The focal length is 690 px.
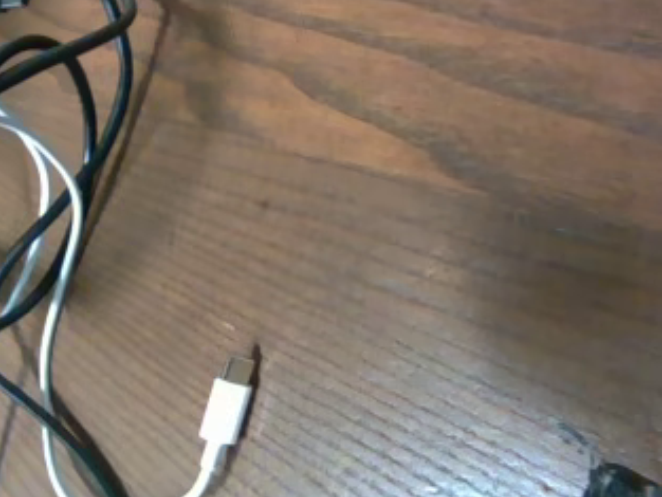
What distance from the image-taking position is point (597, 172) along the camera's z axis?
0.144 metres

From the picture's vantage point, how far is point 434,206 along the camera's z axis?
0.163 meters

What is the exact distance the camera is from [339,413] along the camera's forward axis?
0.550ft

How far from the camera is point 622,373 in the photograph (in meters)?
0.135

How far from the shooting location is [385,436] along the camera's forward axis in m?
0.160

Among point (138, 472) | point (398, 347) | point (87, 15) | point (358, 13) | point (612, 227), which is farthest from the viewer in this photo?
point (87, 15)

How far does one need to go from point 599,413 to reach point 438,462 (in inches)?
1.35

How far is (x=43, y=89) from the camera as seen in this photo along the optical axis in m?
0.272

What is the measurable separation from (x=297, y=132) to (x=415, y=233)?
0.156ft

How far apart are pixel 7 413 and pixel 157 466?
0.092 m

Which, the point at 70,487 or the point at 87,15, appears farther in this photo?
the point at 87,15

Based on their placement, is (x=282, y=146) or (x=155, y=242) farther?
(x=155, y=242)

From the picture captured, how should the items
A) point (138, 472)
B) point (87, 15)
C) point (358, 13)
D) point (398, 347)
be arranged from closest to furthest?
1. point (398, 347)
2. point (358, 13)
3. point (138, 472)
4. point (87, 15)

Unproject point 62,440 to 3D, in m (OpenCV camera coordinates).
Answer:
(-0.092, 0.067, 0.223)

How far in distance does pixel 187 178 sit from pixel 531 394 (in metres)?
0.121

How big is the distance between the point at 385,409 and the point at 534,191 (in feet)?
0.189

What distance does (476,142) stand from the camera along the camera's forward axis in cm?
15.9

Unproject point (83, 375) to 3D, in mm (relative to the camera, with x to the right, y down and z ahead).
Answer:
(-86, 44, 228)

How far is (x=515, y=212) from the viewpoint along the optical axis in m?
0.152

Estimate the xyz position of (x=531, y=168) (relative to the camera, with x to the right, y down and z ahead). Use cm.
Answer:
(4.1, -1.6, 15.2)

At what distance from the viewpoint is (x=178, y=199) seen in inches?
8.38

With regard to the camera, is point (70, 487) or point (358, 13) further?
point (70, 487)

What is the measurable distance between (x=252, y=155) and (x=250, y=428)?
0.252ft
